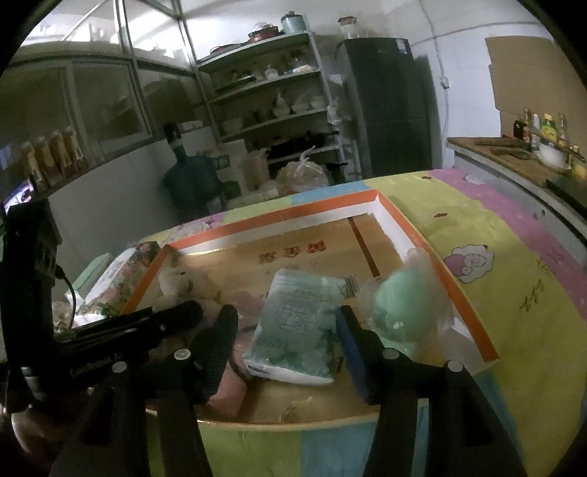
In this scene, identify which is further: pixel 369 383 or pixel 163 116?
pixel 163 116

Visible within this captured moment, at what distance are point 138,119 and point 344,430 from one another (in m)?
1.425

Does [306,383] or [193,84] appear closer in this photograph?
[306,383]

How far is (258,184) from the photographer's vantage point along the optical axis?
4.643ft

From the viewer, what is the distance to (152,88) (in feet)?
3.222

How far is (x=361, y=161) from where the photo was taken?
6.119 ft

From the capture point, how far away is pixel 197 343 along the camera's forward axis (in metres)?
0.083

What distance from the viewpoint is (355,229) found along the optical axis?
0.822 feet

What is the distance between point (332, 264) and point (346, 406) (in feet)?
0.440

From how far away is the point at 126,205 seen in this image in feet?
2.282

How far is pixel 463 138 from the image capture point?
0.744 meters

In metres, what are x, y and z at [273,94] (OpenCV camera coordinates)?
(-0.143, -1.401, 1.674)

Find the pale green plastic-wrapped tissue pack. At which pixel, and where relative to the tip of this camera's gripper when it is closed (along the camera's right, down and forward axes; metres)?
(297,323), offset (0.004, 0.006, -0.001)

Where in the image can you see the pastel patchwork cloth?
(514, 294)

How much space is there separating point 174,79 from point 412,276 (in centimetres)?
205.3

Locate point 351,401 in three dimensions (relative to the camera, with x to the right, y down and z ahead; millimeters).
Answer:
(37, 89, 109)

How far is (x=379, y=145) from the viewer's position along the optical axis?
1552mm

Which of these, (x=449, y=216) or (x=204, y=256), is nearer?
(x=449, y=216)

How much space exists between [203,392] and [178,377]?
0.011 m
